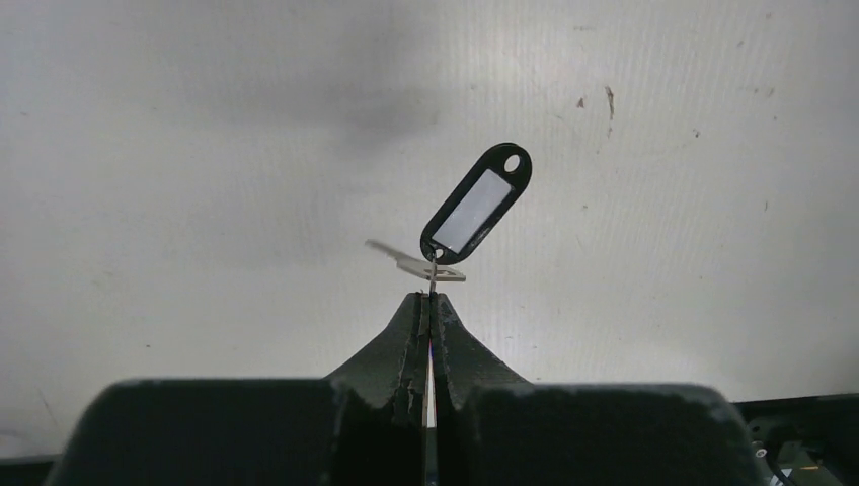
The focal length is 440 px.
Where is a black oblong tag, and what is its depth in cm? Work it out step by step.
Location: (493, 184)
Endpoints: (456, 188), (497, 221)
Size in the image = sqrt((497 - 456)**2 + (221 - 188)**2) = 53 px
Physical size ~ 1.7 cm
Distance = focal length * physical size / size in the image = 440 * 1.7 / 53 = 14.1 cm
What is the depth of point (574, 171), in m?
0.248
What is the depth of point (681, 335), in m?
0.309
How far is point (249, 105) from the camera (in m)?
0.215
